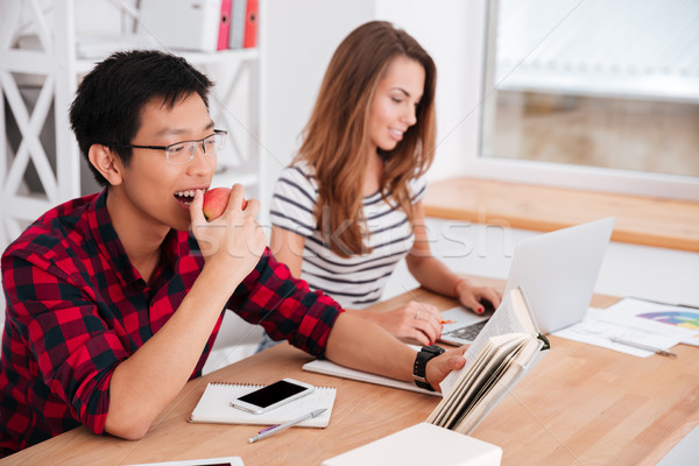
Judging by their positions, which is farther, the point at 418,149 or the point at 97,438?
the point at 418,149

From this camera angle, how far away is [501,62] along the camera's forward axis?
3.05 m

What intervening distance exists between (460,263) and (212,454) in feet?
6.34

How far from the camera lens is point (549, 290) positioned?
1.47m

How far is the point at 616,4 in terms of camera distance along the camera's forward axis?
9.10 feet

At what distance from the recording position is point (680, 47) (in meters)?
2.71

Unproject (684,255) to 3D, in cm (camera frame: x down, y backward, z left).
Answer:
(7, -235, -104)

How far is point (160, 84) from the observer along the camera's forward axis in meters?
1.19

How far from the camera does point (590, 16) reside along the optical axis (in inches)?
111

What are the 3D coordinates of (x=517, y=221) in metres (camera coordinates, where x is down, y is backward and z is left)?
(-0.04, -2.58, -0.57)

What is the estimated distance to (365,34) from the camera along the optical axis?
1869 millimetres

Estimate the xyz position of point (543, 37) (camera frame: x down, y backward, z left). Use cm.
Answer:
(-75, -293, -75)

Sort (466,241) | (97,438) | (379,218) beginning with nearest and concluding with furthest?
(97,438), (379,218), (466,241)

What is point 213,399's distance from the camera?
3.81 ft

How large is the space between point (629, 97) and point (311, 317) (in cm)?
198

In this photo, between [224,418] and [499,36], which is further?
[499,36]

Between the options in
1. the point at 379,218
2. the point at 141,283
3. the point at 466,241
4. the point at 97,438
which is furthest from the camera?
the point at 466,241

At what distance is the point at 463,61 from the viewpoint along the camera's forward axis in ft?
10.1

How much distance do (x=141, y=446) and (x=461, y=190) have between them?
83.2 inches

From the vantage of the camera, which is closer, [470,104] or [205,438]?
[205,438]

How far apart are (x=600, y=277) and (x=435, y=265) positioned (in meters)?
0.89

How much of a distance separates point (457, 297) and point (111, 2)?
148 cm

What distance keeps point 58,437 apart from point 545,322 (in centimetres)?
93
